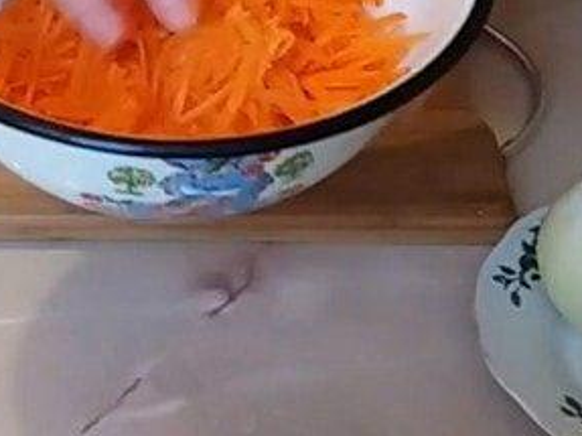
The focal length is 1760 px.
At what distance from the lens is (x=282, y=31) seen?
77 centimetres

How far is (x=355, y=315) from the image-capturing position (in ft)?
2.68

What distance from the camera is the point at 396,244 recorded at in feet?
2.82

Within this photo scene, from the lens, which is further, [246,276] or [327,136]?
[246,276]

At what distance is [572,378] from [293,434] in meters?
0.12

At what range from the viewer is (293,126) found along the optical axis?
0.68 meters

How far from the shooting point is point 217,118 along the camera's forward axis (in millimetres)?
734

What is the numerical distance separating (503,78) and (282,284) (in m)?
0.21

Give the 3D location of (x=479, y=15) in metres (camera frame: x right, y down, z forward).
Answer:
(0.08, -0.08, 0.73)

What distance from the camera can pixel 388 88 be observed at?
71 centimetres

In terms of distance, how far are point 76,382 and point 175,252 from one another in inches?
4.0

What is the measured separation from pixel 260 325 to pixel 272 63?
13cm

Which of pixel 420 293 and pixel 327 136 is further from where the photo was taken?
pixel 420 293

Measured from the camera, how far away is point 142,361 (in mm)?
785

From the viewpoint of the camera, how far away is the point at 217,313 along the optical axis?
2.67 ft

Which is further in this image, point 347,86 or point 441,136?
point 441,136

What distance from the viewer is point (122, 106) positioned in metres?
0.75

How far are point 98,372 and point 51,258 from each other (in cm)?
8

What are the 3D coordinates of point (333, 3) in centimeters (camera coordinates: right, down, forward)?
(2, -10, 81)

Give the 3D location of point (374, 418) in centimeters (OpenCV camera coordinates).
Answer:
(4, 9, 76)
